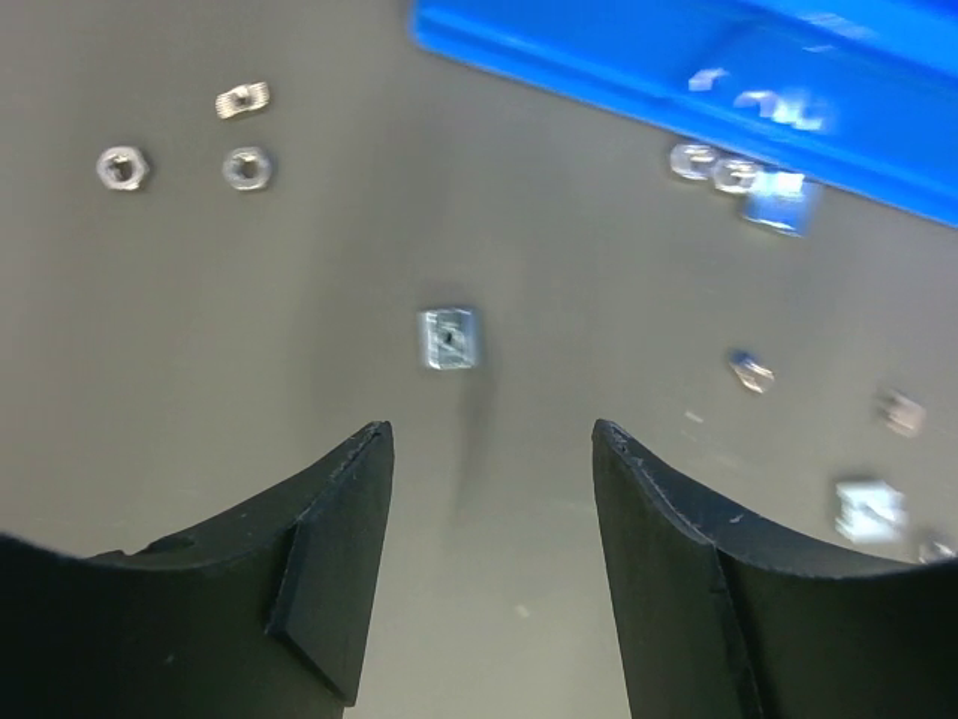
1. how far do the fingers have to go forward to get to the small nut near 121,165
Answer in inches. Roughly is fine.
3 in
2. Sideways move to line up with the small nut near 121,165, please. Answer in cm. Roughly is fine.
12 cm to the left
